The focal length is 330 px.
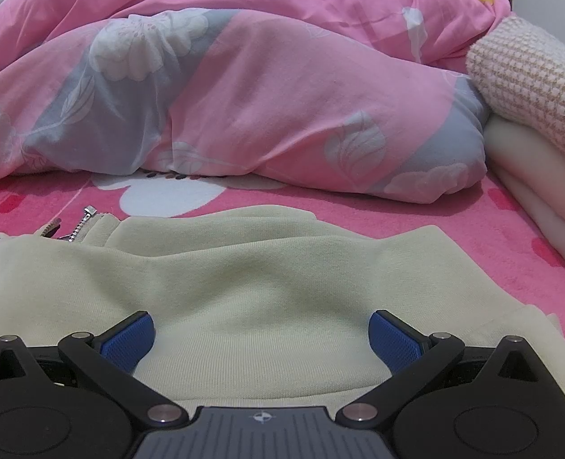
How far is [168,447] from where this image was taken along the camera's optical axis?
45 mm

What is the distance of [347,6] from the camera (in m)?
0.335

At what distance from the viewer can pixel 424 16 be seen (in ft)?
1.200

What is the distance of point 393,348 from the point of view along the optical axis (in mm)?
106

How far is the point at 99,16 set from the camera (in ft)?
0.933

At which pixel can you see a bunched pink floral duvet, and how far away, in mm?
[221,86], 270 mm

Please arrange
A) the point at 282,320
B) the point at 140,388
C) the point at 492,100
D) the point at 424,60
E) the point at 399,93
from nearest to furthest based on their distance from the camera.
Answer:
1. the point at 140,388
2. the point at 282,320
3. the point at 399,93
4. the point at 492,100
5. the point at 424,60

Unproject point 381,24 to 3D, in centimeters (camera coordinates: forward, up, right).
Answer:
(34.9, 25.4, 12.7)

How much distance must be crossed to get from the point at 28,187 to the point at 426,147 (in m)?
0.428

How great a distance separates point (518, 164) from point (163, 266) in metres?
0.339

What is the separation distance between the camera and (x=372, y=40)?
35.0 cm

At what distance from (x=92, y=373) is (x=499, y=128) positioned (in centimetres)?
41.4

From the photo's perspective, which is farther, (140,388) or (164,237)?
(164,237)

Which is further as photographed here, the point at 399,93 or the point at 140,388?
the point at 399,93

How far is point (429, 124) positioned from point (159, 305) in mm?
235

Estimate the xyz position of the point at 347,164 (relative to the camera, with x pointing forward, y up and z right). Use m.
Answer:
(0.256, 0.051, 0.051)

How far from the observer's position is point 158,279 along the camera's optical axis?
135 millimetres

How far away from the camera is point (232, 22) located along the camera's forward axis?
251mm
